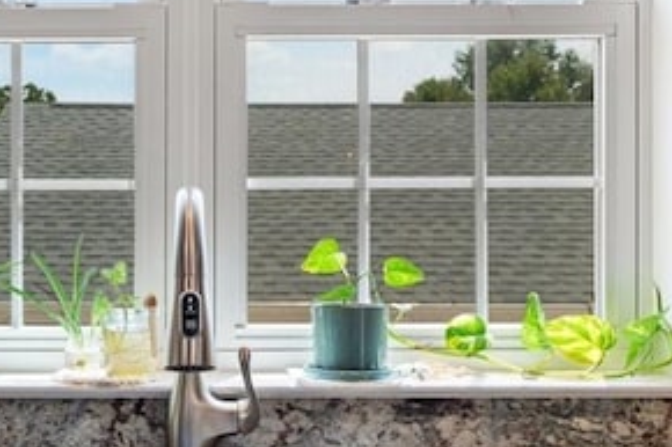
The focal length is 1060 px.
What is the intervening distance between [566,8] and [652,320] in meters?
0.48

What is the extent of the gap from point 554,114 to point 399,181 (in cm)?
26

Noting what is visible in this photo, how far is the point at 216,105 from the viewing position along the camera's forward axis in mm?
1582

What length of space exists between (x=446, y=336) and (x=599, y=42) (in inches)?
20.0

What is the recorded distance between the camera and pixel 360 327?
1.47 meters

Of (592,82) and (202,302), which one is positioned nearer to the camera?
(202,302)

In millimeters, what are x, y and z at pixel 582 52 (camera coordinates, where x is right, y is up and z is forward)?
(369, 260, 1682)

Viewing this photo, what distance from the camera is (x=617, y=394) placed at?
145 cm

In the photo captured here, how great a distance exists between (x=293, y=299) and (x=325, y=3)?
45 cm

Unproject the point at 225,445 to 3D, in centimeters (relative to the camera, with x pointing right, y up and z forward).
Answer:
(-14, -29, 139)

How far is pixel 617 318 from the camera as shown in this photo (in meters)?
1.65

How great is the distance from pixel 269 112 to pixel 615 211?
0.54 meters

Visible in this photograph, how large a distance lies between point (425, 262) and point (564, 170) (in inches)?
10.0

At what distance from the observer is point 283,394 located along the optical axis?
1.39 m

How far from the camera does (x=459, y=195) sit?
5.42ft

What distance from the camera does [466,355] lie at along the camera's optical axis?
1.56 m

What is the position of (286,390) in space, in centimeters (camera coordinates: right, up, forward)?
(-7, -22, 140)

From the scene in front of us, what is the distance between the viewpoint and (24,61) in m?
1.57

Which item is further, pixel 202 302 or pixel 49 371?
pixel 49 371

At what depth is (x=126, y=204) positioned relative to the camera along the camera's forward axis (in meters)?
1.58
